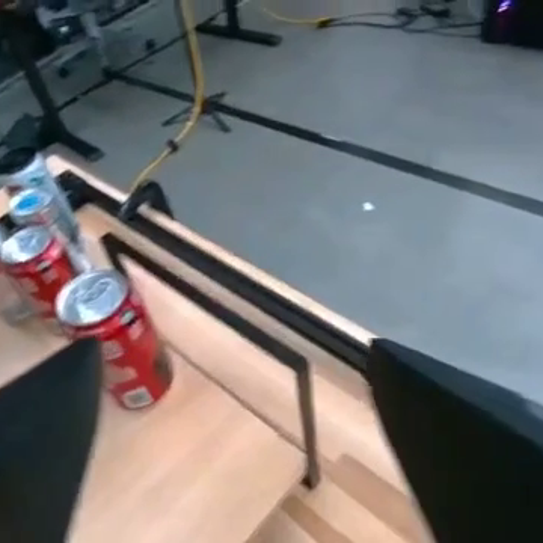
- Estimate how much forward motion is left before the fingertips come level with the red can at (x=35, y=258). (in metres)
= 0.374
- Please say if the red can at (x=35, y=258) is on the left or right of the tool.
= left
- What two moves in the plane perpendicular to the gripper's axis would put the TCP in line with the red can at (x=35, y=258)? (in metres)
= left: 0.180, down: 0.107
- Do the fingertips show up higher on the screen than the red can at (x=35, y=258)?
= no
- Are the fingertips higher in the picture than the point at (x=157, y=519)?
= yes
